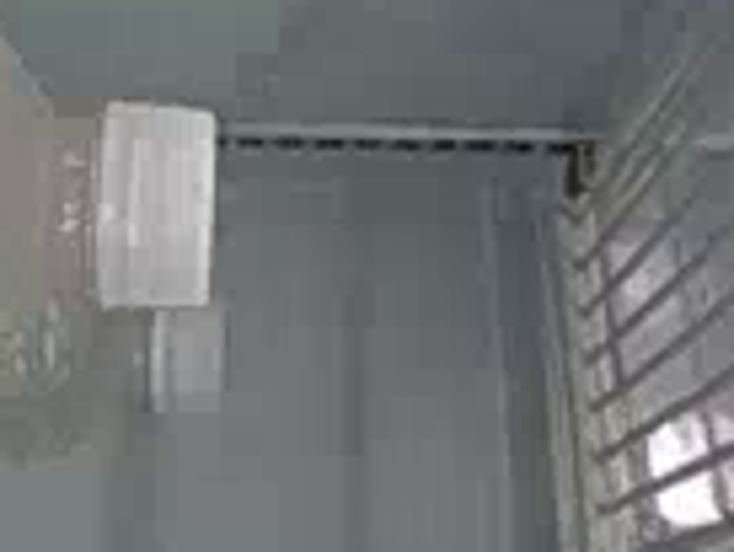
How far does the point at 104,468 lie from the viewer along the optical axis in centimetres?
42.0

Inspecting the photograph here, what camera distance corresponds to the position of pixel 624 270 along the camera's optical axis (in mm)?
381

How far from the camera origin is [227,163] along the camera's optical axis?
0.446 metres

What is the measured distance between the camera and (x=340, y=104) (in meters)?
0.410

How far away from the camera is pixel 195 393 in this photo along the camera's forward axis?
27.9 centimetres

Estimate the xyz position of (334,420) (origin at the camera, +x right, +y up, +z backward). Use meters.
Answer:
(-0.014, -0.052, -0.436)

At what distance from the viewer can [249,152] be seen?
0.441 m

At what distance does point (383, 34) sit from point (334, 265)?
0.112 m

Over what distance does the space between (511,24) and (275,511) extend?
18.8 centimetres

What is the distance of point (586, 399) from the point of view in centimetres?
42.1

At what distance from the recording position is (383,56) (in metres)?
0.379

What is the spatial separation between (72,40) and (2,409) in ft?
0.487

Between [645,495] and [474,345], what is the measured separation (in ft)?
0.340

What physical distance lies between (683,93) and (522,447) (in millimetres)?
152

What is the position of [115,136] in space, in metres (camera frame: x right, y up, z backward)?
(-0.039, 0.021, -0.174)

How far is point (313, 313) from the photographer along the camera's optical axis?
0.446 meters

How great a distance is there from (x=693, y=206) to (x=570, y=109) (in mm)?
72

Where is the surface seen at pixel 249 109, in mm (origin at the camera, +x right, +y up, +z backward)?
(-43, 59, -411)
